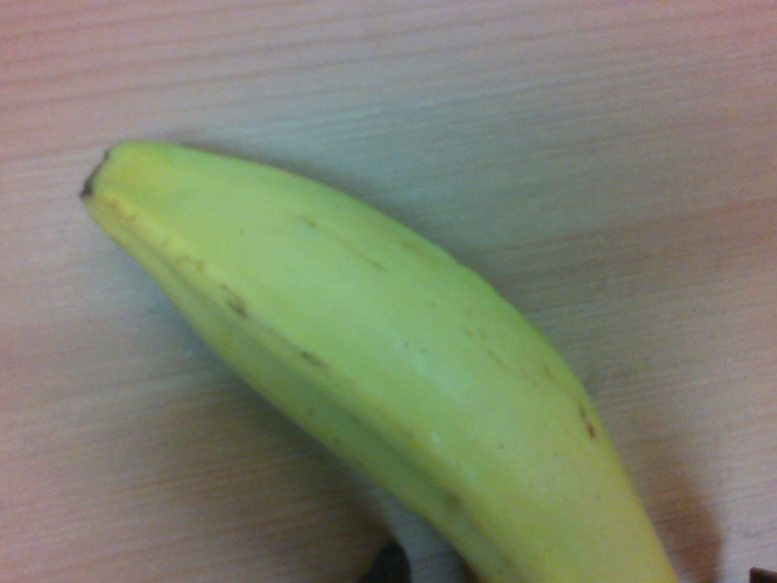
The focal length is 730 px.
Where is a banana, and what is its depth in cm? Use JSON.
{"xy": [359, 328], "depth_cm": 9.3}
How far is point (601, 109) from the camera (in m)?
0.130
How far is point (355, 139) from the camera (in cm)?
12.7
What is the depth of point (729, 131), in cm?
13.2
